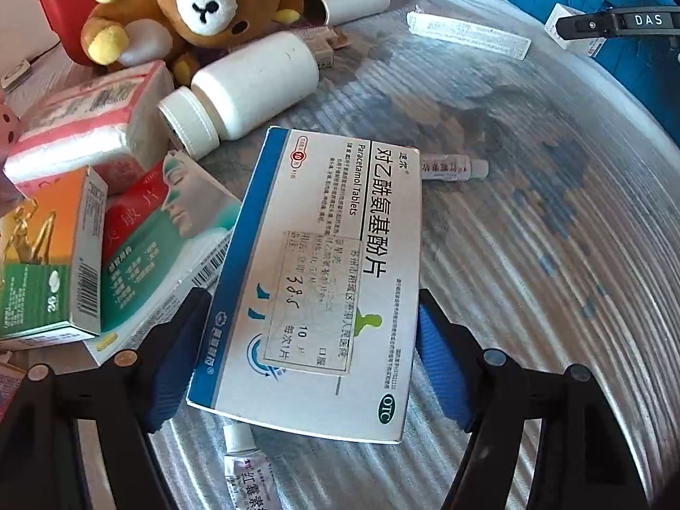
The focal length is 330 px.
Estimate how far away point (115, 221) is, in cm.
15.3
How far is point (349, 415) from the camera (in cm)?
8.5
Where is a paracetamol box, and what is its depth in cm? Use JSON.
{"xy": [306, 347], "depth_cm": 9.7}
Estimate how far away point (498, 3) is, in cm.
36.7
